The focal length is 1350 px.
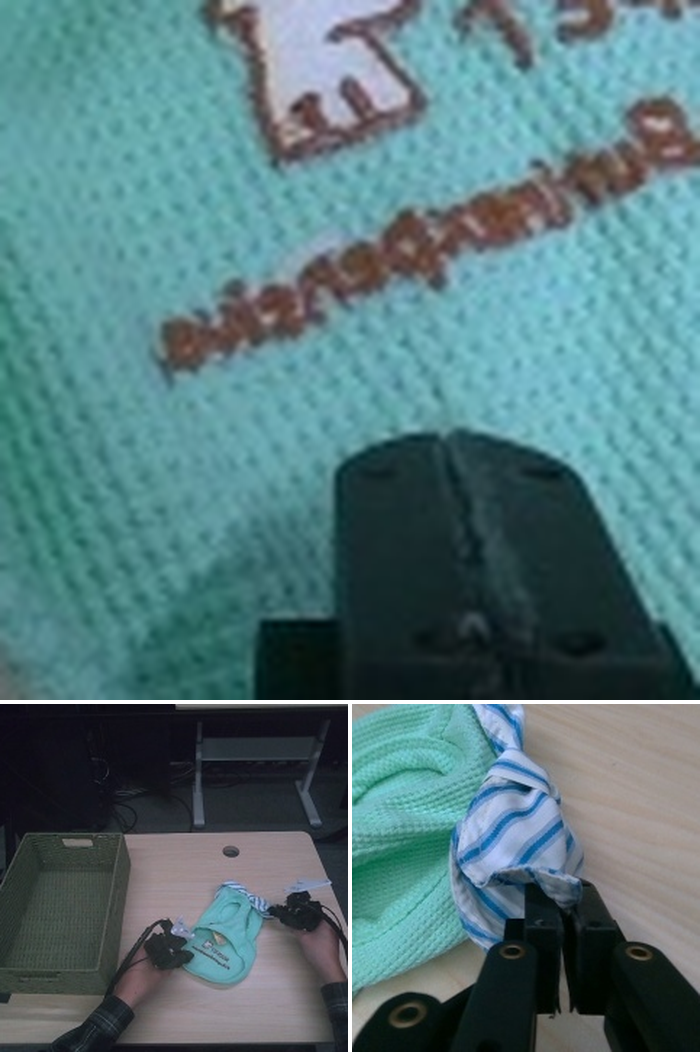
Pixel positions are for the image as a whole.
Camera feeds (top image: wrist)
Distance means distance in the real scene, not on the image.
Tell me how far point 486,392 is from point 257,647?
3.0 cm

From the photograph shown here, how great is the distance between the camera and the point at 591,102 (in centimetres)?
13.0

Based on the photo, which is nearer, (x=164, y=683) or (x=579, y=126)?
(x=164, y=683)

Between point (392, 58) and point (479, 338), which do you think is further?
point (392, 58)

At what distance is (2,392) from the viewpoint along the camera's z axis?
0.383 ft

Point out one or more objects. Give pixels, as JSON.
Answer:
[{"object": "mint-green knitted mesh garment", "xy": [629, 188]}]

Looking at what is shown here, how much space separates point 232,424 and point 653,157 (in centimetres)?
5.2

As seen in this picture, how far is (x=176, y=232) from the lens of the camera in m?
0.12

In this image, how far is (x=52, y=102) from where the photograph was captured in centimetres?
12.6

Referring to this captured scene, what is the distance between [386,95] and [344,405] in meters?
0.04

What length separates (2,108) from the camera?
125 mm

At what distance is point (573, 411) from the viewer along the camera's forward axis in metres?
0.10

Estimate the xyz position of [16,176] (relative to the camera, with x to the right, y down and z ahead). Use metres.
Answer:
(-0.030, -0.015, 0.123)

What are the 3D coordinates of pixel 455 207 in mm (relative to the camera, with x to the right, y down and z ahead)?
(10, -13, 125)

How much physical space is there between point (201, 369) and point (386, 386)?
1.6 cm

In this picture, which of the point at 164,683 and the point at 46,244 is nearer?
the point at 164,683

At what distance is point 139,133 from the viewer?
0.411ft

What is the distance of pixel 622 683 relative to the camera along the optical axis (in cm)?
7.5
